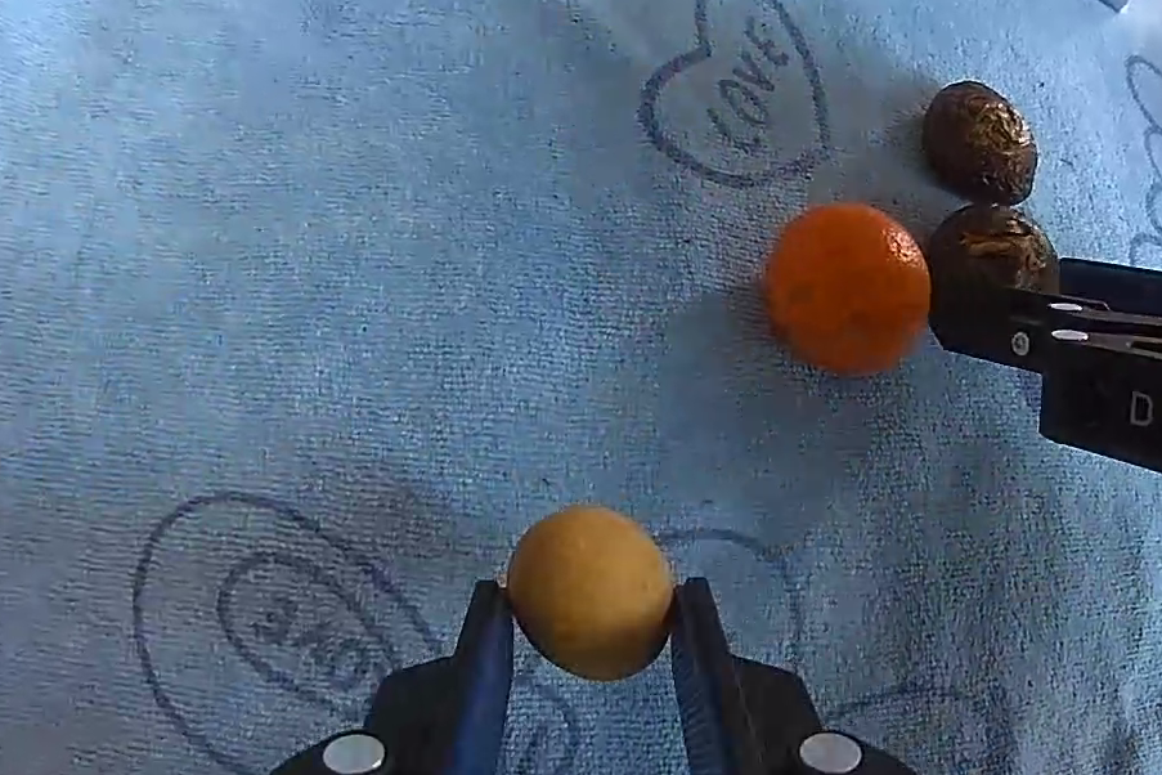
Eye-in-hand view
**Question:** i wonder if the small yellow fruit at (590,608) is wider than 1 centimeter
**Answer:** yes

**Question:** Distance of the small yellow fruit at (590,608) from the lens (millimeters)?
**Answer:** 109

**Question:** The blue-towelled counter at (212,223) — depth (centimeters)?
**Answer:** 17.5

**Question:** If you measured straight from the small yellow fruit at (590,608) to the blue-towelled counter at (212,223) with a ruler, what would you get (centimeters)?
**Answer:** 13.5

